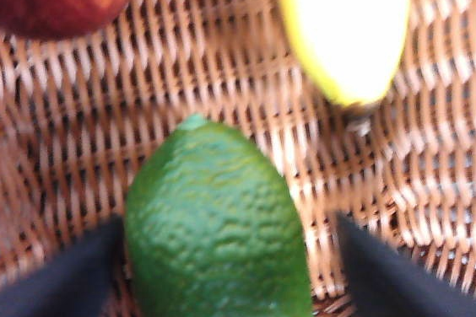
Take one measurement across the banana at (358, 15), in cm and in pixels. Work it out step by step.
True size ≈ 3.9 cm
Edges: (282, 18), (408, 14)
Size in the image = √((408 - 282)² + (18 - 14)²) = 126 px
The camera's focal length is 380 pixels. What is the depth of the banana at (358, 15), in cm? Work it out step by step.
Distance from the camera = focal length × true size / size in the image = 380 × 3.9 / 126 = 11.8 cm
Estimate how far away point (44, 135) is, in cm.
14.1
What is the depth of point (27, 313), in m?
0.072
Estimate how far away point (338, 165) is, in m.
0.152
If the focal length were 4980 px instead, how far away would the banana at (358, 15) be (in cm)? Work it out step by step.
Distance from the camera = focal length × true size / size in the image = 4980 × 3.9 / 126 = 154.1 cm
